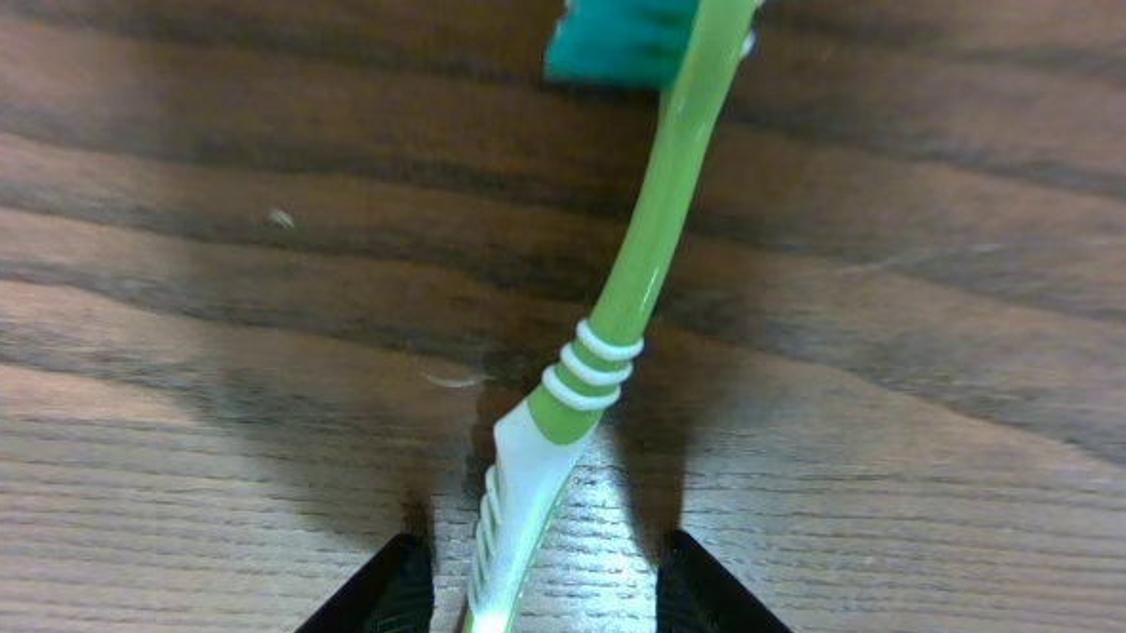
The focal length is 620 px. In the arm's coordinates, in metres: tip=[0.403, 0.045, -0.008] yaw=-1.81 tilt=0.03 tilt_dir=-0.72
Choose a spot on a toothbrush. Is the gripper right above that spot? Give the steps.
Toothbrush: pixel (667, 46)
Spot straight below the gripper: (522, 563)
Gap right in the image ≈ 0.014 m
Gap up in the image ≈ 0.071 m
Image right, in the arm's axes = (cos(yaw), sin(yaw)) = (cos(-1.81), sin(-1.81)) = (-0.237, -0.972)
Image up, in the arm's axes = (-sin(yaw), cos(yaw)) = (0.972, -0.237)
Move = gap right × image right + gap up × image up = 0.014 × (-0.237, -0.972) + 0.071 × (0.972, -0.237) = (0.066, -0.030) m
Target = tip + move = (0.403, 0.045) + (0.066, -0.030) = (0.469, 0.015) m
Distance to move = √(0.066² + (-0.030)²) = 0.072 m
Lined up (within 0.02 m)? 0.072 ≥ 0.02, so no
